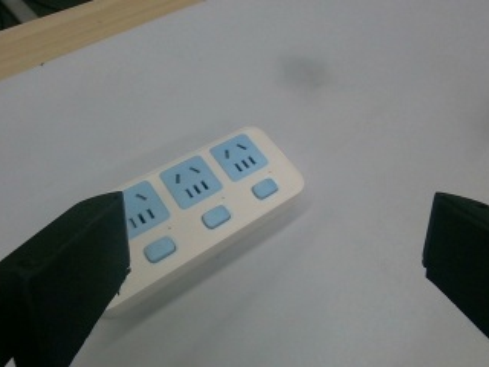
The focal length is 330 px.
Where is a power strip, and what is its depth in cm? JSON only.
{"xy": [213, 194], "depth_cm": 23.2}
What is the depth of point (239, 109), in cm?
31.6
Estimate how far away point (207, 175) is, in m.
0.240
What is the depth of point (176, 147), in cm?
28.5
